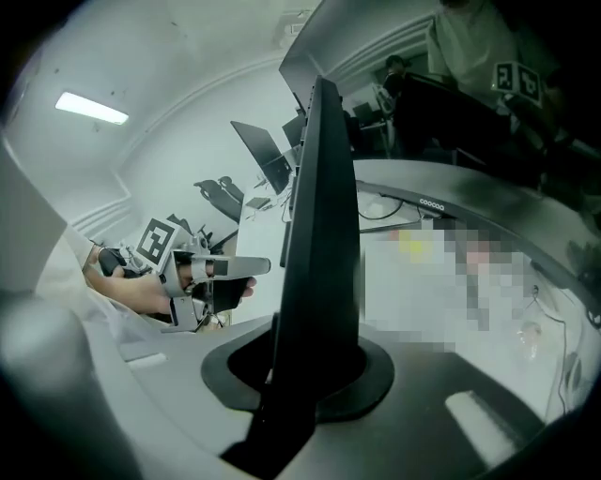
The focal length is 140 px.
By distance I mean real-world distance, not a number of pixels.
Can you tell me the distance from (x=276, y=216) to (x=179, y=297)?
2.029 ft

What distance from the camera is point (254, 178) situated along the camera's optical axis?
108.61 inches

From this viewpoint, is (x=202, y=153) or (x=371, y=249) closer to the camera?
(x=371, y=249)

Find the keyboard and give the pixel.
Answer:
(285,246)

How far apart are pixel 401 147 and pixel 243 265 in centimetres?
29.7

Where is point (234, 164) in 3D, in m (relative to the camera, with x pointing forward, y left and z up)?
(2.498, 1.326, 1.598)

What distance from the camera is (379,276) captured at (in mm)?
255

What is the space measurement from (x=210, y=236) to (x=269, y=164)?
9.083ft

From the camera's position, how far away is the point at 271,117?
2.283 m

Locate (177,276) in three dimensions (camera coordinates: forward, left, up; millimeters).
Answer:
(136, 147, -39)

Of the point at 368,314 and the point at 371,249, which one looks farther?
the point at 371,249

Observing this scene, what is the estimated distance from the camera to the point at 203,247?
20.4cm

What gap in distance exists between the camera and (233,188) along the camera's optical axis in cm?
193.2

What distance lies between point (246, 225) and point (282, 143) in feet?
8.698

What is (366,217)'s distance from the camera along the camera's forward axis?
0.392 metres

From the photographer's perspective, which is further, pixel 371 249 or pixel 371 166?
pixel 371 249

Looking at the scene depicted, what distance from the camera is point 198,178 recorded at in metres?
2.357

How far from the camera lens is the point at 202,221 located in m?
2.717
